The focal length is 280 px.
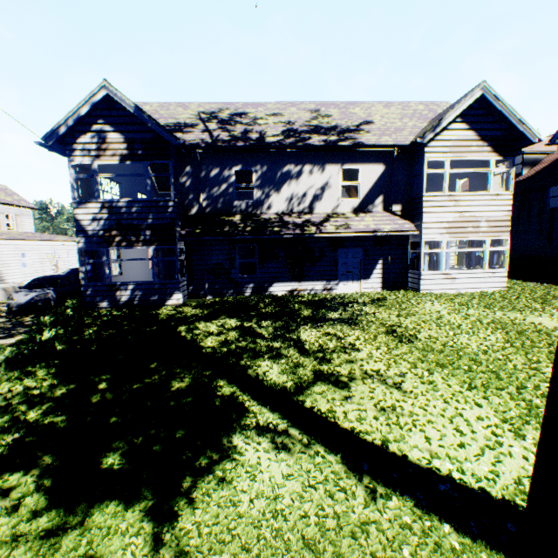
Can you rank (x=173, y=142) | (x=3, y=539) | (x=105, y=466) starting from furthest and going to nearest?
(x=173, y=142) → (x=105, y=466) → (x=3, y=539)

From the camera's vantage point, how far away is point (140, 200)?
11.7 m

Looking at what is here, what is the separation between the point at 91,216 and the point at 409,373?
13028 mm

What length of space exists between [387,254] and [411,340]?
6.69 metres

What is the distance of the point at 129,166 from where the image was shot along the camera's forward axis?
17469mm

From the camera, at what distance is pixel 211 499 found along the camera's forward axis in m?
3.69

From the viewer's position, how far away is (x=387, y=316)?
1013 cm

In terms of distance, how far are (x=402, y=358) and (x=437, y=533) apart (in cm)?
417

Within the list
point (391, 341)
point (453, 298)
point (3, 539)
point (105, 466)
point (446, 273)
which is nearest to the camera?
point (3, 539)

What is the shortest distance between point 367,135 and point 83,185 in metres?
13.5

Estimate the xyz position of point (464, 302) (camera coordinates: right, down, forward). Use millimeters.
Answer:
(7611, 949, 11461)

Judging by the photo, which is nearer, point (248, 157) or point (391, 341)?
point (391, 341)

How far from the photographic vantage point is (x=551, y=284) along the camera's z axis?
14.8m

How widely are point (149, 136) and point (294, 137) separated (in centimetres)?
640

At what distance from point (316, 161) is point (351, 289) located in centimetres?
633

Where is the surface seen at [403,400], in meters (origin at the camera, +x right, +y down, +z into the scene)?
(2.47, 2.42, 5.55)

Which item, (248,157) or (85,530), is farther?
(248,157)

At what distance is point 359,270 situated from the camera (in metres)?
13.8

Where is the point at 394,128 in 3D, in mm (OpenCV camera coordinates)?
(5962, -7762, 14398)

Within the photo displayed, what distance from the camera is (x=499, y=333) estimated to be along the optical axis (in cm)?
843

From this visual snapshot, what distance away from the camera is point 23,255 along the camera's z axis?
70.7 ft

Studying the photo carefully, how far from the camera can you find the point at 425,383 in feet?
19.9

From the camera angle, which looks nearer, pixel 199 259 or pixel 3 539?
pixel 3 539
